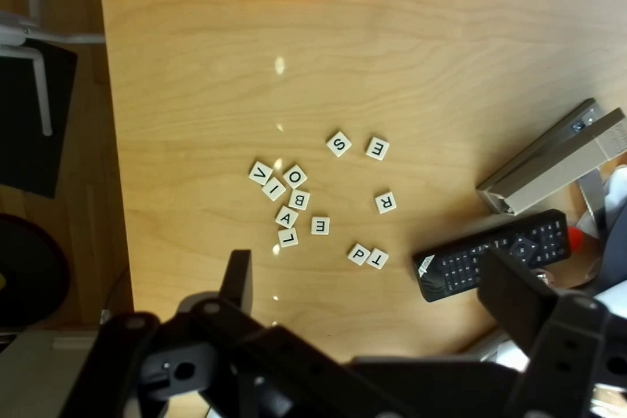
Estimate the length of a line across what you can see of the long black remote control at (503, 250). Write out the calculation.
Physical size ≈ 15.2 cm
Opposite edges: (417, 278), (566, 231)
Size in pixels = √((566 − 417)² + (278 − 231)²) = 156 px
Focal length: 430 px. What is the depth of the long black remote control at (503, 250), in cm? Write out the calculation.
Depth = focal length × physical size / size in pixels = 430 × 15.2 / 156 = 41.9 cm
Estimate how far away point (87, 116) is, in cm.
117.2
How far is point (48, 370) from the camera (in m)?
1.160
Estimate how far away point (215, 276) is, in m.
0.465
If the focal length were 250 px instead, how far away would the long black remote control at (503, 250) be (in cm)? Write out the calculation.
Depth = focal length × physical size / size in pixels = 250 × 15.2 / 156 = 24.4 cm
